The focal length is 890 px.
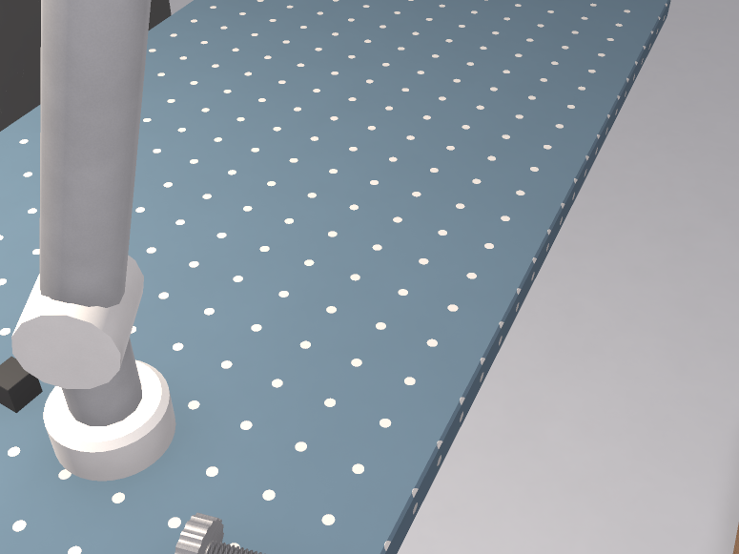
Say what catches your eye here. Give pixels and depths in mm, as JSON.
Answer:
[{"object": "cube", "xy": [14, 385], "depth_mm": 558}]

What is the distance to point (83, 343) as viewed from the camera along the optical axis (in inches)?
18.06

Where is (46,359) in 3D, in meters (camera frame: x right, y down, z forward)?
(-0.169, 0.043, 0.467)

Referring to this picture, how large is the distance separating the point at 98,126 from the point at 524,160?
47.6 cm

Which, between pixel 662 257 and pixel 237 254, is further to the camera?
pixel 662 257

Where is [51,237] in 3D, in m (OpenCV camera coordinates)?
(-0.152, -0.019, 0.429)

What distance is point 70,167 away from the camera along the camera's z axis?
398 mm

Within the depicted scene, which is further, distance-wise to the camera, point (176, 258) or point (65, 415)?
point (176, 258)

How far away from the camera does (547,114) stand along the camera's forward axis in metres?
0.845

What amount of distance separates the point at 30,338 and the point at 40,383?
14.4 centimetres

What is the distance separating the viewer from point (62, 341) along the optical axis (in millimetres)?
458

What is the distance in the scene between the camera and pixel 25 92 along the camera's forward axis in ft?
3.854

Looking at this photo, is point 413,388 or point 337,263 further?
point 337,263

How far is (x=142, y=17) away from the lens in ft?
1.200

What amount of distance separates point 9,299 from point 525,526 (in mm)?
846

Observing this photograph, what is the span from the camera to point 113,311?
46.6 cm

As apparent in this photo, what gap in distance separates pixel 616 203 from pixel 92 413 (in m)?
1.501

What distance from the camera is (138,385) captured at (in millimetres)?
524
